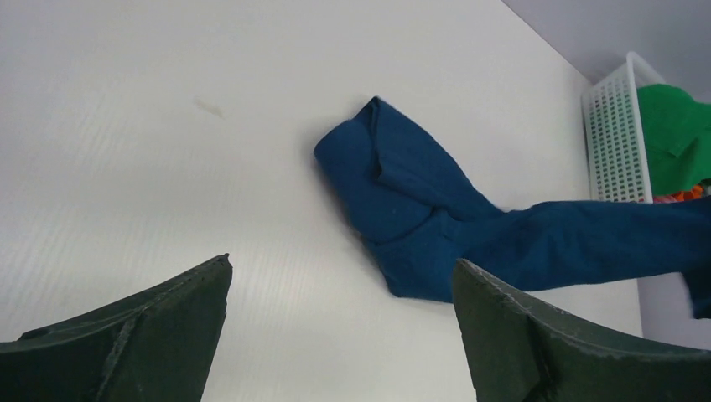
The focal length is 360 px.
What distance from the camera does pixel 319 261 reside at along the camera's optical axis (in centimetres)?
34.3

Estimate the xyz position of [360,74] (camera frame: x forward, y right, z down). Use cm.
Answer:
(41.2, 0.7, -14.4)

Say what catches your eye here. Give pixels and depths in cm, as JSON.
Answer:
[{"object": "green cloth", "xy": [679, 134], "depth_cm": 58.7}, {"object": "shirt", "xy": [419, 218], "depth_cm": 38.5}]

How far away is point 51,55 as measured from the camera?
257 millimetres

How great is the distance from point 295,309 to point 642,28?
75.5cm

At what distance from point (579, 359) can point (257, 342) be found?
11.00 inches

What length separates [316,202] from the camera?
353mm

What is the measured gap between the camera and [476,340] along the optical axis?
114mm

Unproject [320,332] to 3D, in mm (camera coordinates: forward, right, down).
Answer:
(331, -32, 121)

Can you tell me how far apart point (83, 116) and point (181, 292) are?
0.232 meters

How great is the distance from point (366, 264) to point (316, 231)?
6.6cm

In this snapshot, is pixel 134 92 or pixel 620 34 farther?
pixel 620 34

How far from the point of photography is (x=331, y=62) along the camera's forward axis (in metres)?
0.392

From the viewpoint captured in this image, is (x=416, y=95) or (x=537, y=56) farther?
(x=537, y=56)

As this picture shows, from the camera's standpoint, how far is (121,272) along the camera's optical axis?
25.7 centimetres

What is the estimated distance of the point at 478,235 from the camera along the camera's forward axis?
1.373ft

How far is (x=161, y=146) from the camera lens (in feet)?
0.939

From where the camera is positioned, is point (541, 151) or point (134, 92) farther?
point (541, 151)
